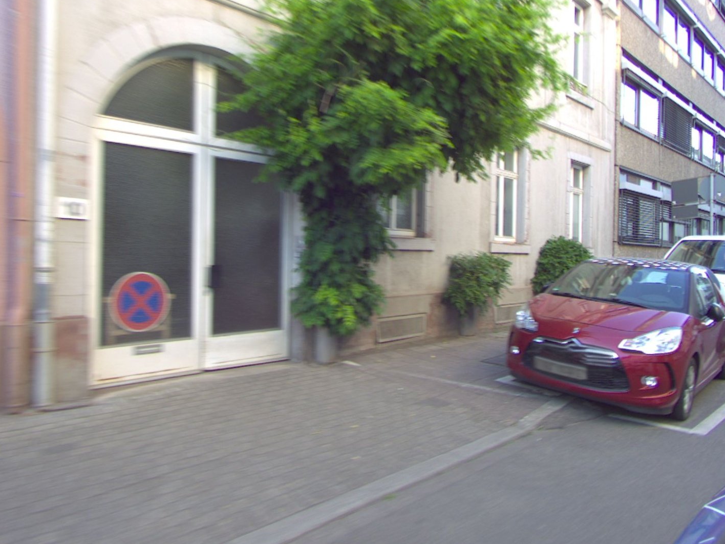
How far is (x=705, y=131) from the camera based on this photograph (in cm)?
2001

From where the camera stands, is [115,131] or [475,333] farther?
[475,333]

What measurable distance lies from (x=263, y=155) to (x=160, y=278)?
1.93 m

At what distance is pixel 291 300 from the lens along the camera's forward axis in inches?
254

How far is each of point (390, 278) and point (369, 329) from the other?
824 mm

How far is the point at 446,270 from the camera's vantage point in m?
8.53

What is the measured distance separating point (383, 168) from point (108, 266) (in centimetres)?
294

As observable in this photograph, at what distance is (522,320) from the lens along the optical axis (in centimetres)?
573

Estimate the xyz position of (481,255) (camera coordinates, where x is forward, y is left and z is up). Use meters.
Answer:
(8.46, -1.90, 0.26)

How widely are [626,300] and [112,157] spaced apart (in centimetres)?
553

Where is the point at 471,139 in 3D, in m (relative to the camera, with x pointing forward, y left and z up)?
(5.56, -1.17, 1.37)

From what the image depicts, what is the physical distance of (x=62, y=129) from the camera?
427 centimetres

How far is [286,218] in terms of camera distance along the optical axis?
6435 millimetres

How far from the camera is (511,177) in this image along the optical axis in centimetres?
1064

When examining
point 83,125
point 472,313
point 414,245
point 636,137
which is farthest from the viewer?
point 636,137

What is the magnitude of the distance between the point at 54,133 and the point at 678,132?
737 inches

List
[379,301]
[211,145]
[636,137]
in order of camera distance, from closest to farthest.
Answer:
1. [211,145]
2. [379,301]
3. [636,137]

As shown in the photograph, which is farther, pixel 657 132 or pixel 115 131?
pixel 657 132

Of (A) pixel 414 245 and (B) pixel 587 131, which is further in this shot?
(B) pixel 587 131

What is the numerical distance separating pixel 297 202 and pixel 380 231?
1.13 meters

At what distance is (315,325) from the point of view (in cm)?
642

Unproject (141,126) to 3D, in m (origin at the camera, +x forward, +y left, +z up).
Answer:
(5.04, 2.29, 1.45)

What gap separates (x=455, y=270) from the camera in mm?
8584
